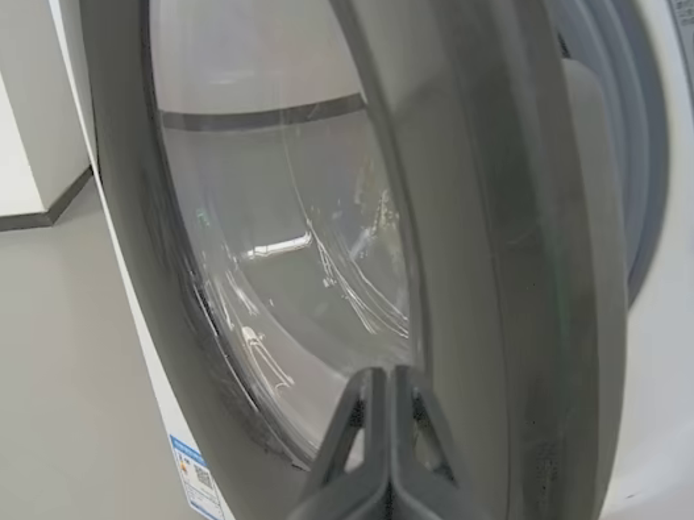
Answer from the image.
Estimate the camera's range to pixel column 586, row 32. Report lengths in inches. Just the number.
11.2
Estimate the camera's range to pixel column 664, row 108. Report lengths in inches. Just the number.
11.0
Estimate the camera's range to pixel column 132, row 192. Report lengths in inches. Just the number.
18.8
